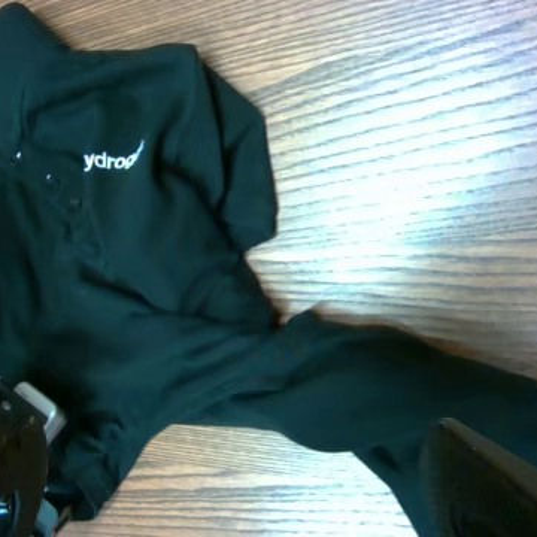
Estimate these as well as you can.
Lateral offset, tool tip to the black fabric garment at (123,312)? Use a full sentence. The arm's lateral step to align the jaws with the black fabric garment at (123,312) is 8.7cm left.
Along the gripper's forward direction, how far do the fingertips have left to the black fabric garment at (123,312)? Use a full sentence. Looking down the gripper's axis, the fingertips are behind the black fabric garment at (123,312) by 25.5cm.
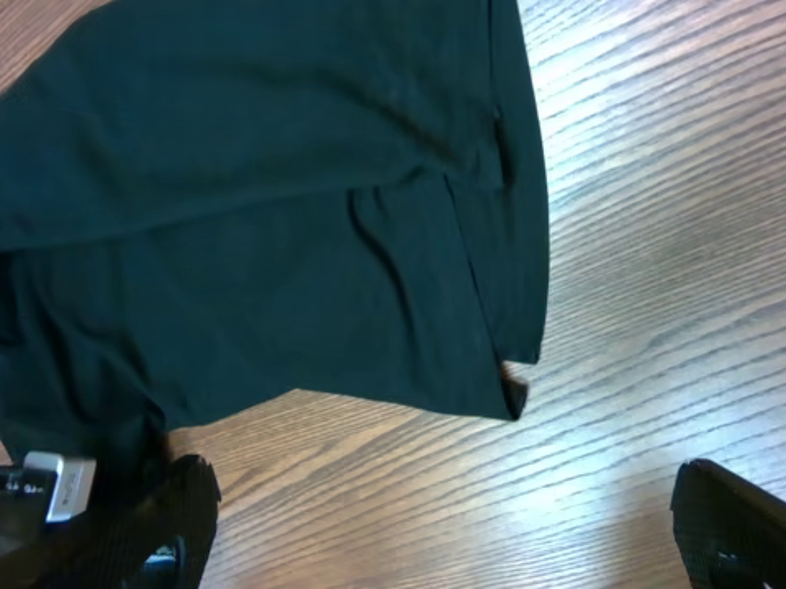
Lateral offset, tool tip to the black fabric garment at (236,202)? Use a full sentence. The arm's lateral step to align the jaws with the black fabric garment at (236,202) is 13.6cm left.
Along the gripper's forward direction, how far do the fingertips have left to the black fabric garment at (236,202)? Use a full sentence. Looking down the gripper's axis, the fingertips are behind the black fabric garment at (236,202) by 26.4cm.
